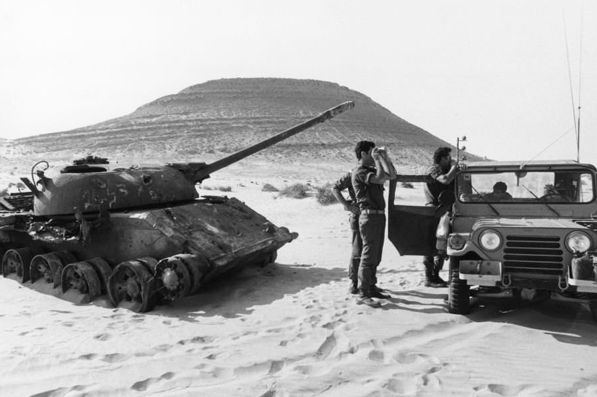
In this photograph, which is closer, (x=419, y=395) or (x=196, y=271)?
(x=419, y=395)

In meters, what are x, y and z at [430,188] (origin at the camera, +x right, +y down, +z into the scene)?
(1.78, -0.14, 7.19)

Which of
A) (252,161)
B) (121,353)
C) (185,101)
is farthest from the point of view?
(185,101)

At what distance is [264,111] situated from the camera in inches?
2328

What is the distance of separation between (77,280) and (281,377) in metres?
4.25

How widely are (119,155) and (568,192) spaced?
3997cm

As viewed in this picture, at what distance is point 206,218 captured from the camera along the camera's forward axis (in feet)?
26.4

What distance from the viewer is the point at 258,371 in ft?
15.4

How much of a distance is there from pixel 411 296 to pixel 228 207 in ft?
11.3

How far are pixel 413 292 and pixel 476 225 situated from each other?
1.80 metres

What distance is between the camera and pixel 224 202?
29.6 feet

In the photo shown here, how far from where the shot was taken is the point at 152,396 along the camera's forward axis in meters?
4.25

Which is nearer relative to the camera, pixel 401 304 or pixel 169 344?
pixel 169 344

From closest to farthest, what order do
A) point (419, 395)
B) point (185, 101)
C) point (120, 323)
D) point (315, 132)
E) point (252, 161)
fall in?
point (419, 395)
point (120, 323)
point (252, 161)
point (315, 132)
point (185, 101)

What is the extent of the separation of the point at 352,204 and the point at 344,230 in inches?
289

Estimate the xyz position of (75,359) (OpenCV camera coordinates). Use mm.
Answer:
(-2131, 1538, 5037)

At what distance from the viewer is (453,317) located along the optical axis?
5.93m

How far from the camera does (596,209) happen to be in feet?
20.1

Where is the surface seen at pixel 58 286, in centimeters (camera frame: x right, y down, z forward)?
(-349, 128, 768)

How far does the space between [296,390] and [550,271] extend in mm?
2904

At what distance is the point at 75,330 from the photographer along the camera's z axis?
5.92 m

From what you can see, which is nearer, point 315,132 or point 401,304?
point 401,304

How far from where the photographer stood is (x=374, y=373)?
179 inches
